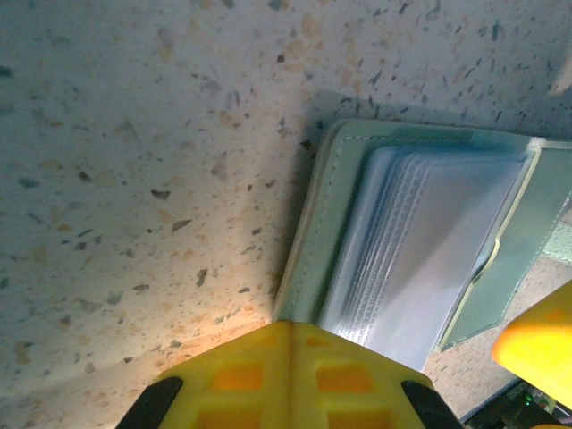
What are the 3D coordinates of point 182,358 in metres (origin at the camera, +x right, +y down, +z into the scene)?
(-0.024, 0.034, 0.082)

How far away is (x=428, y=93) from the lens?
0.287 ft

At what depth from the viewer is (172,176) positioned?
0.060 m

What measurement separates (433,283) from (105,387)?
9.2cm

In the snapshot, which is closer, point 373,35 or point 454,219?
point 373,35

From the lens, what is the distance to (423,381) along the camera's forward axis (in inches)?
2.45

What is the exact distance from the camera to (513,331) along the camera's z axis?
101 millimetres

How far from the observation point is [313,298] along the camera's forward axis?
90 mm

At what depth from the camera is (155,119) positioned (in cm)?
5.5

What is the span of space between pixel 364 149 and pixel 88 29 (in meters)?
0.054

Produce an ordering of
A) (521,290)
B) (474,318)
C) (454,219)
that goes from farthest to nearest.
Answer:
(521,290), (474,318), (454,219)

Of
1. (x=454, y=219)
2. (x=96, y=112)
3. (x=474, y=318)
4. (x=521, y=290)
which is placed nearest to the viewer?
(x=96, y=112)

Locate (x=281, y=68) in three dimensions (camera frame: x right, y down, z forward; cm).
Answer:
(-0.1, -2.6, 6.3)

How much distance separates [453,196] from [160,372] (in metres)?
0.085

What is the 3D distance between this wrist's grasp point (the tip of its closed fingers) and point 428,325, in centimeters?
5.6

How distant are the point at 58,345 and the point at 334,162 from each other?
0.063 meters

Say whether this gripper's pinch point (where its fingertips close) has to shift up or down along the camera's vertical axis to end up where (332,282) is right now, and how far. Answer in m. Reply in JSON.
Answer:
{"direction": "up", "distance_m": 0.017}

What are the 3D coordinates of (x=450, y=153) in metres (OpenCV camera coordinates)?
(0.041, -0.015, 0.086)

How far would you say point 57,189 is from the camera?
51mm

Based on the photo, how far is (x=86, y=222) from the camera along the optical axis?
0.056 metres

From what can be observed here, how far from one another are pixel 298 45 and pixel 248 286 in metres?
0.053

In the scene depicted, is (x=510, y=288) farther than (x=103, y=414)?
Yes

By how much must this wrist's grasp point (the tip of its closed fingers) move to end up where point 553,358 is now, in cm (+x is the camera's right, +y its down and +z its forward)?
(7.5, 0.7, 0.5)

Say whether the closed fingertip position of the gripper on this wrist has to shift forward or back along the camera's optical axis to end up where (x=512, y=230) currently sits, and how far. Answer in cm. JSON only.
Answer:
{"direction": "forward", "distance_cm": 5.0}

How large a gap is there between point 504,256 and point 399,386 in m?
0.120

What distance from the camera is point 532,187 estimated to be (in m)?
0.135

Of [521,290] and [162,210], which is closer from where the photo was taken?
[162,210]
